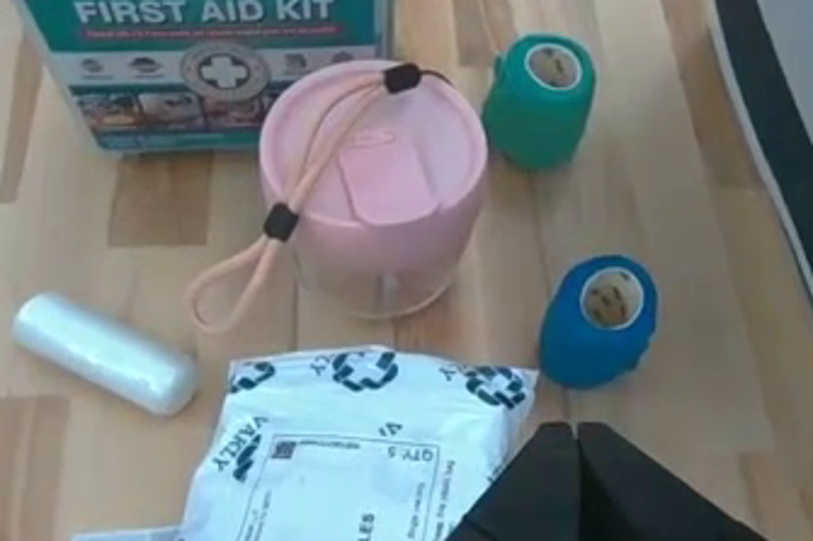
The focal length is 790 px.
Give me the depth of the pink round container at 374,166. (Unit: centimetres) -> 30.5 cm.
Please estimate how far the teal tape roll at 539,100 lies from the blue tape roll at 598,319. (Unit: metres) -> 0.115 m.
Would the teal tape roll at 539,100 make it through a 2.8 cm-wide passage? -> No.
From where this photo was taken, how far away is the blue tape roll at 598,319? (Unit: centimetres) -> 34.5 cm.
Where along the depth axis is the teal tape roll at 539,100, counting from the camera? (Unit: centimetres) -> 38.3 cm.
